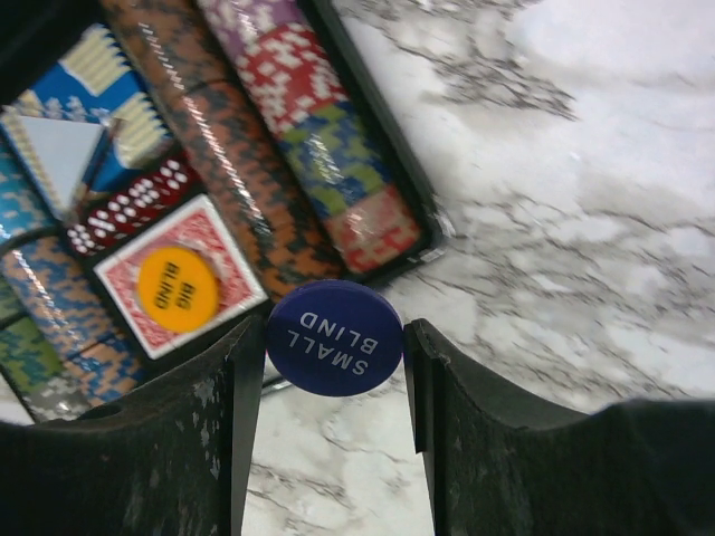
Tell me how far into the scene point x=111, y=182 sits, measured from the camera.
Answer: The depth is 239 millimeters.
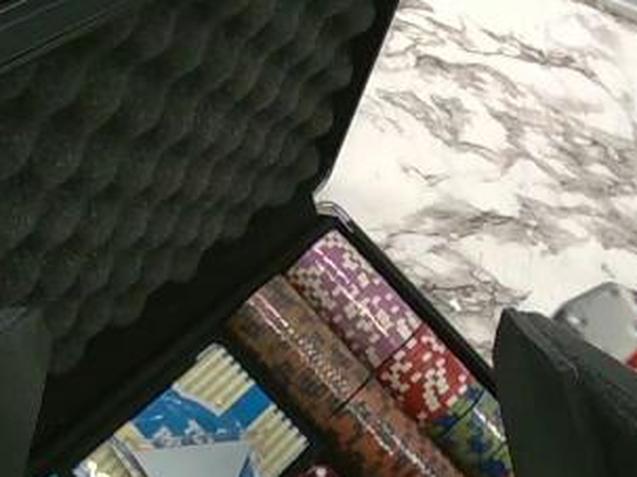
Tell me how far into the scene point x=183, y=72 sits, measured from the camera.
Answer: The depth is 271 millimeters.
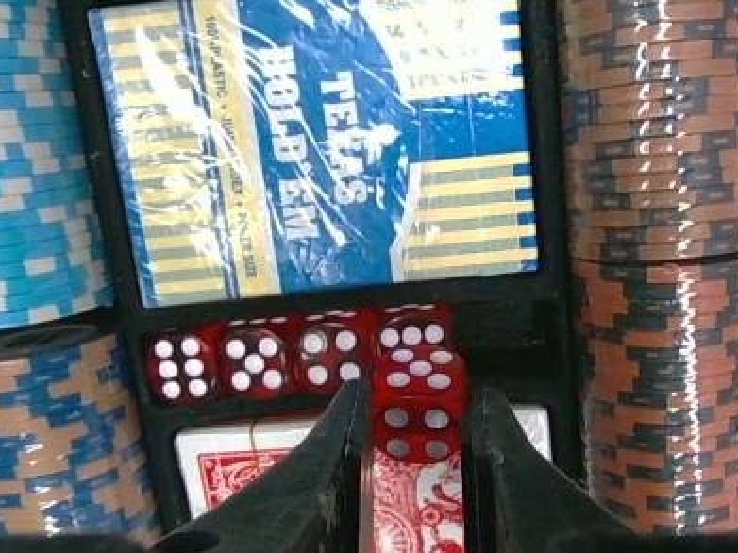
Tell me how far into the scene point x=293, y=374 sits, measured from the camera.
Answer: The depth is 175 millimeters.
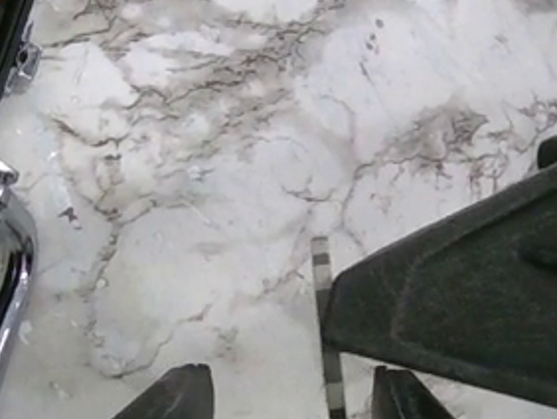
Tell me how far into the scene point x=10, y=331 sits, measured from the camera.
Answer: The depth is 262 millimeters.
